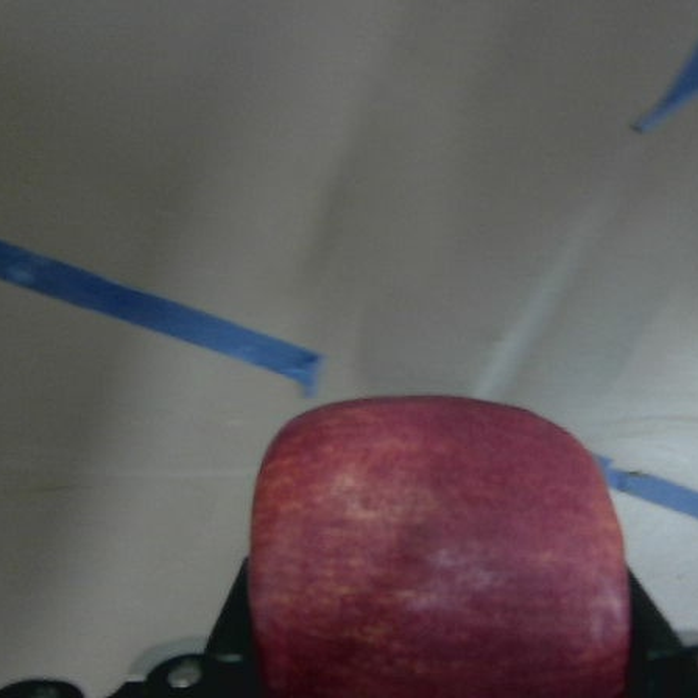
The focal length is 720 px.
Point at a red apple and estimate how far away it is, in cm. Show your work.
Location: (440, 552)
Endpoints: (251, 546), (622, 546)
Size in the image = 622 - 251 = 371 px
Real size ≈ 6.8 cm
Depth = focal length * real size / size in the image = 720 * 6.8 / 371 = 13.2 cm
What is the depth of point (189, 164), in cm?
16.7
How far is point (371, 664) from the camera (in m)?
0.120
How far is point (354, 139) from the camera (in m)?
0.171
